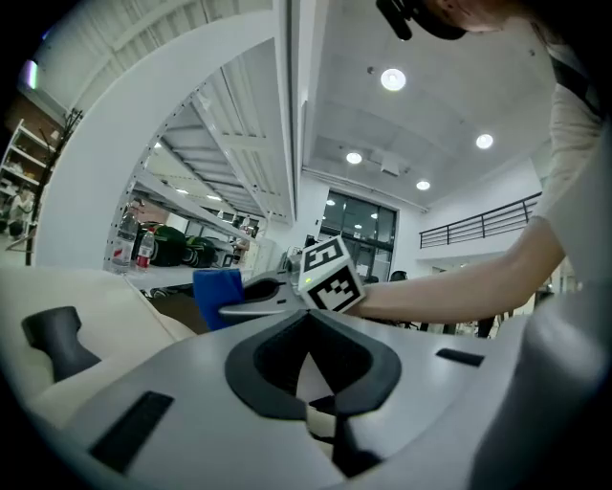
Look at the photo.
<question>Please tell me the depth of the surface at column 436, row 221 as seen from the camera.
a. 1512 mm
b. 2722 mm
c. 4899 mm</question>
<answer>c. 4899 mm</answer>
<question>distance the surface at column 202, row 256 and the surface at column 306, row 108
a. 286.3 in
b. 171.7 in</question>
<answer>b. 171.7 in</answer>
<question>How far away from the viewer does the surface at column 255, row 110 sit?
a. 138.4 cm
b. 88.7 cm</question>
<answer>a. 138.4 cm</answer>
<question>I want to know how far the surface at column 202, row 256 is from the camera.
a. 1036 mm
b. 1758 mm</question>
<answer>a. 1036 mm</answer>
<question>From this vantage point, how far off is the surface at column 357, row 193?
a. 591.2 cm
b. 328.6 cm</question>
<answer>a. 591.2 cm</answer>
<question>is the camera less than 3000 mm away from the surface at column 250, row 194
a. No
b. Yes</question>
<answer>b. Yes</answer>
